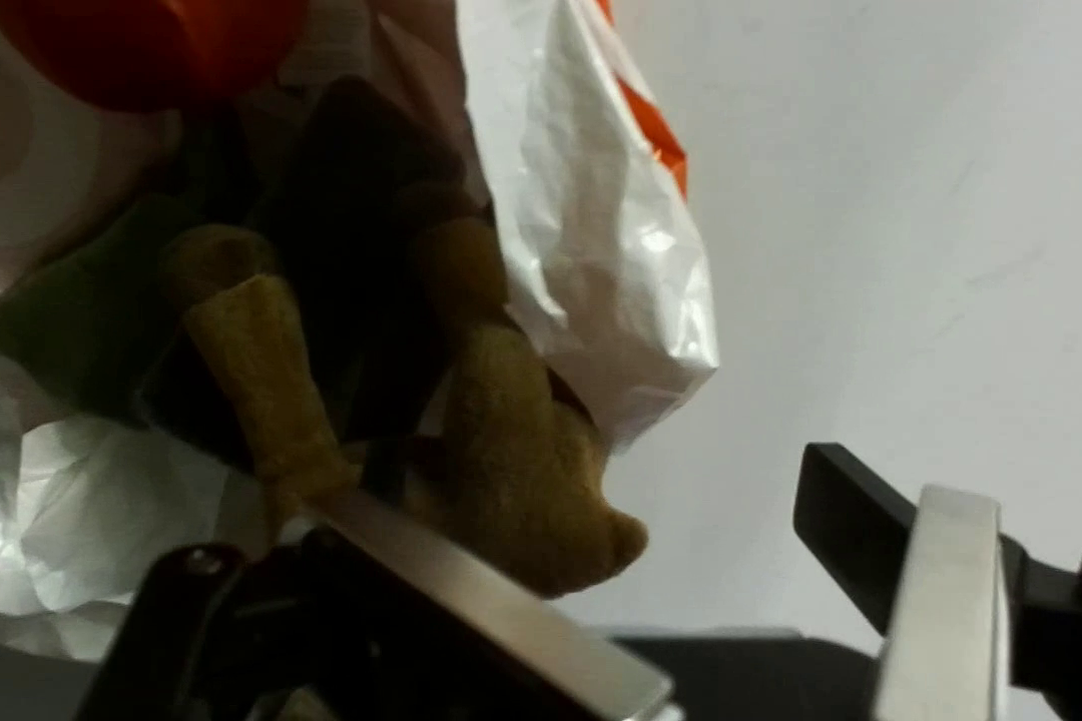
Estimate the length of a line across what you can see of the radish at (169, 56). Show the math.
Physical span ≈ 6.8 cm
Opposite edges: (24, 56), (286, 56)
Apparent span = 286 - 24 = 262 px
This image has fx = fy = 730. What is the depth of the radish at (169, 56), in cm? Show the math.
Depth = focal length · physical span / apparent span = 730 · 6.8 / 262 = 18.9 cm
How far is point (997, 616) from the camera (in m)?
0.089
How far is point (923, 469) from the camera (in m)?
0.327
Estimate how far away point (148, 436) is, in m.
0.271
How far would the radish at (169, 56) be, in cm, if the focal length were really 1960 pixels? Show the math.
Depth = focal length · physical span / apparent span = 1960 · 6.8 / 262 = 50.9 cm
